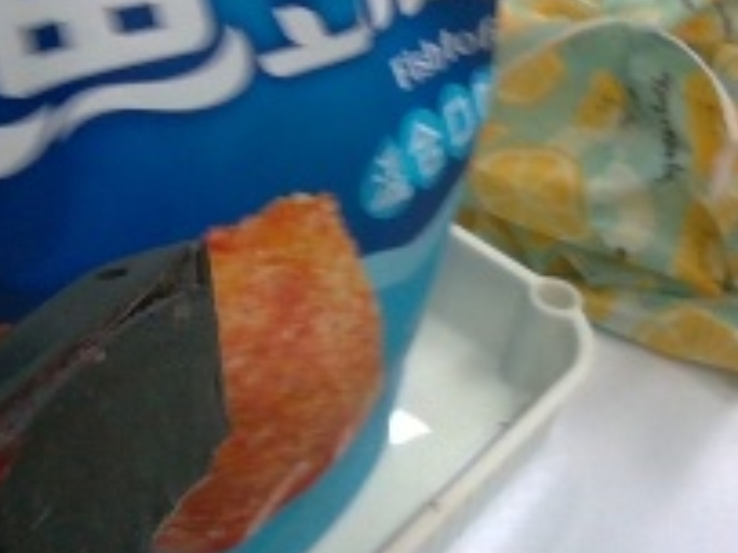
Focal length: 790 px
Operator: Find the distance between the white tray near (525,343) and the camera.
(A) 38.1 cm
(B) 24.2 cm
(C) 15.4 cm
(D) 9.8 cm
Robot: B
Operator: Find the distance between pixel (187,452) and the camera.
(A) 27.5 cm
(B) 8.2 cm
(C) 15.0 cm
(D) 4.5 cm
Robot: B
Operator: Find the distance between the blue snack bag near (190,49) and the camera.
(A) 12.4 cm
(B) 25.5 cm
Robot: A
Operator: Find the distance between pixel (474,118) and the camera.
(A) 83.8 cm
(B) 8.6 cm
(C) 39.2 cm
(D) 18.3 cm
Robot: D
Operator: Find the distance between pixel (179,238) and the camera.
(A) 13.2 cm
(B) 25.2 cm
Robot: A
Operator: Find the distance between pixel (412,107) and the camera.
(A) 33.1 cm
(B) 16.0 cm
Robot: B
